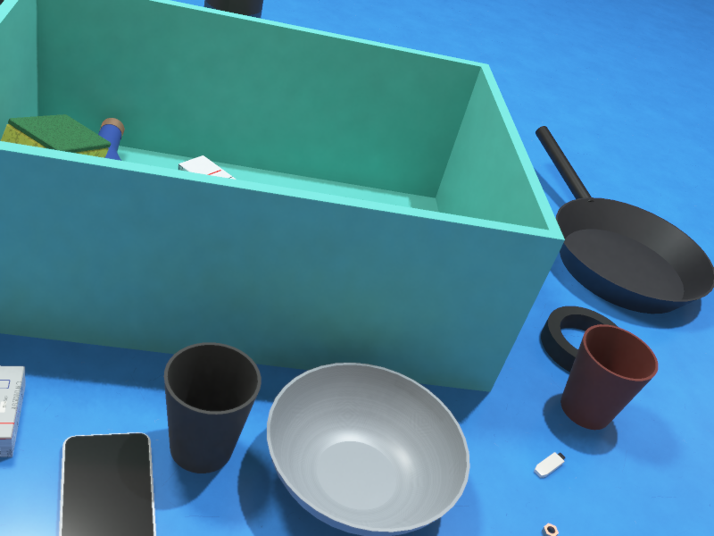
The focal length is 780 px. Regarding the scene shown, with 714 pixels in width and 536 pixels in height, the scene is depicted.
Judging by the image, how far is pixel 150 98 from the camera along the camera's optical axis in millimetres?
1056

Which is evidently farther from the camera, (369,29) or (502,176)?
(369,29)

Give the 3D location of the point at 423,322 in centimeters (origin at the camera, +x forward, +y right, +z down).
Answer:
(81.4, 7.0, 5.7)

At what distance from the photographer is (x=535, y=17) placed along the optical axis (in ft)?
6.540

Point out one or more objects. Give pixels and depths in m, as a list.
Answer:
- pan [626, 248]: 1.195 m
- bowl [367, 449]: 0.777 m
- cup [600, 386]: 0.830 m

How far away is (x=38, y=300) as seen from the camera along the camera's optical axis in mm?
767

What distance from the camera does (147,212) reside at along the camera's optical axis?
70.8 centimetres

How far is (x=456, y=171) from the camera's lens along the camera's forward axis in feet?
3.596

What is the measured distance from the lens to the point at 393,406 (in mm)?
797

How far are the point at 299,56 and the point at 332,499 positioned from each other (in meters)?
0.585

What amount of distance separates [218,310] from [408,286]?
19.4 centimetres

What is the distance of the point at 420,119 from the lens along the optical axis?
1098 mm

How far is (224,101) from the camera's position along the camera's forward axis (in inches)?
41.92

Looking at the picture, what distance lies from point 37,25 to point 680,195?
1.077m

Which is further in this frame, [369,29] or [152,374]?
[369,29]

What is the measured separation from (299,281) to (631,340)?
385mm

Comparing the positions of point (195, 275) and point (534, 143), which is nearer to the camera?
point (195, 275)

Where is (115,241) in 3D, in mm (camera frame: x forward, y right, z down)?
(727, -225, -25)
